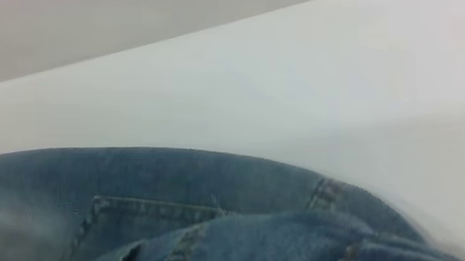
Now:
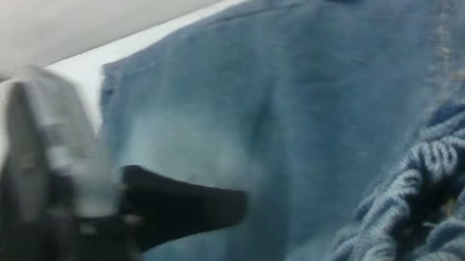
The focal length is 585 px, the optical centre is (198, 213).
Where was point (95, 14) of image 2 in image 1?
out of view
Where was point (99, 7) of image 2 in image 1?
out of view
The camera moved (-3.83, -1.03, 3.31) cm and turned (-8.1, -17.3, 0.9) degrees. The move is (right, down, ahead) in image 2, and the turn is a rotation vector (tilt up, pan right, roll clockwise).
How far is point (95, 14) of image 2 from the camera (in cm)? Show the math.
In image 1: out of view, so can't triangulate
Depth ≈ 65.5 cm
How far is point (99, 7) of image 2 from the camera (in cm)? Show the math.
In image 1: out of view, so can't triangulate
Depth ≈ 63.4 cm
